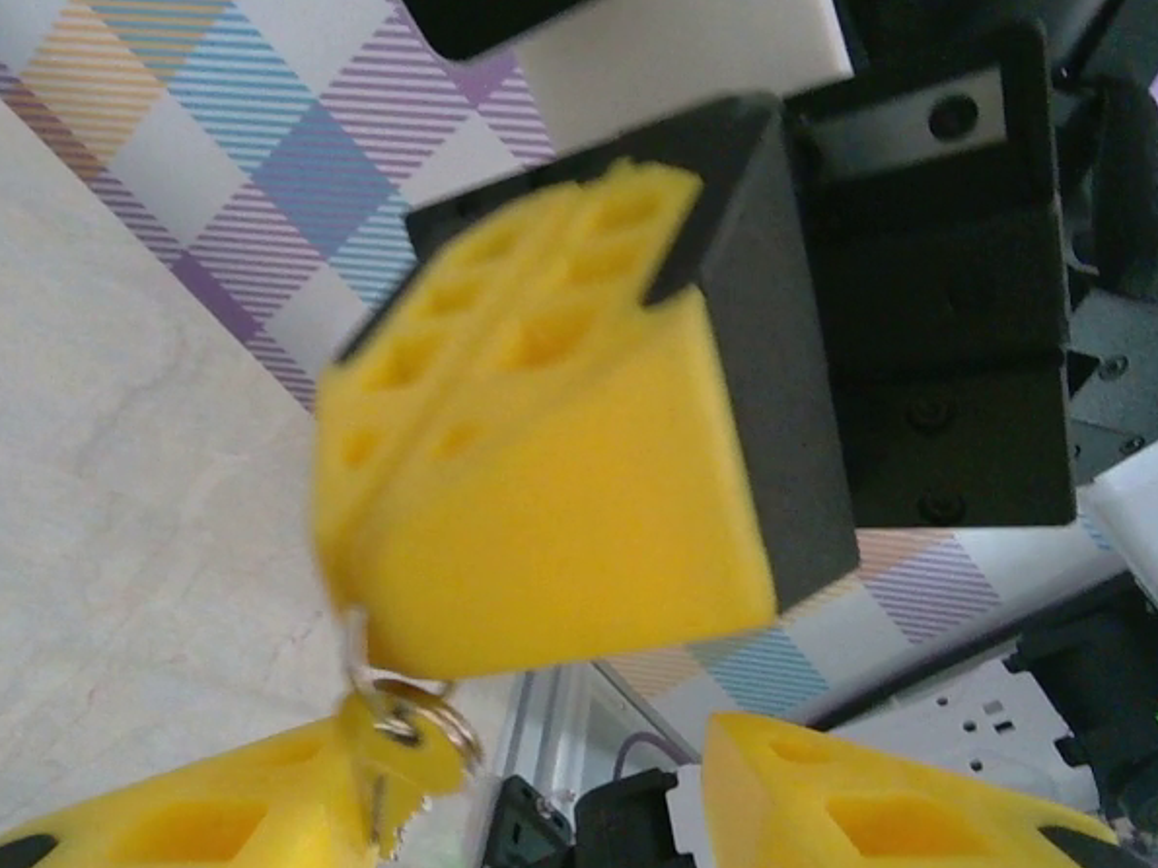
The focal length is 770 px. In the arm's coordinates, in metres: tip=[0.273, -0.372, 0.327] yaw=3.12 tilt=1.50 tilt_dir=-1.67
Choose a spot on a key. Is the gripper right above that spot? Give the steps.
Key: pixel (417, 748)
Going straight down, the gripper lands at: (544, 752)
Offset right in the image: about -0.023 m
Offset up in the image: about -0.014 m
Image right, in the arm's axes = (cos(yaw), sin(yaw)) = (cos(3.12), sin(3.12)) = (-1.000, 0.022)
Image up, in the arm's axes = (-sin(yaw), cos(yaw)) = (-0.022, -1.000)
Move = offset right * image right + offset up * image up = -0.023 * (-1.000, 0.022) + (-0.014) * (-0.022, -1.000) = (0.023, 0.013) m
Target = tip + move = (0.273, -0.372) + (0.023, 0.013) = (0.296, -0.359) m
Distance to move = sqrt(0.023^2 + 0.013^2) = 0.026 m
Lined up (within 0.02 m)? 0.026 >= 0.02, so no
